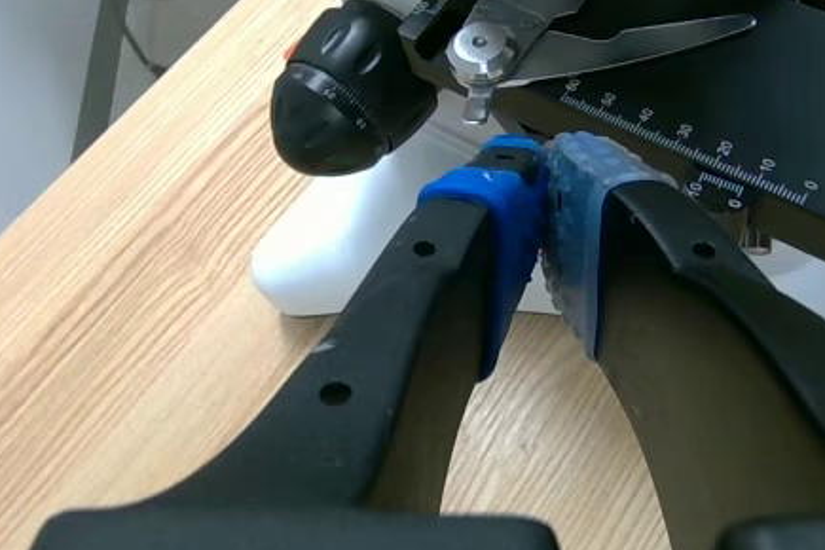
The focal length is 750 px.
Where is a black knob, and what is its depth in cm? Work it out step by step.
Pixel: (348, 101)
Edge pixels: (298, 46), (398, 145)
Size in the image = sqrt((398 - 298)^2 + (145 - 46)^2) = 141 px
Real size ≈ 4.9 cm
Depth = focal length * real size / size in the image = 750 * 4.9 / 141 = 26.1 cm
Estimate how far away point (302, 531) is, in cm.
4.5
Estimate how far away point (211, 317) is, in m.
0.38
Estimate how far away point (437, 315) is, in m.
0.08
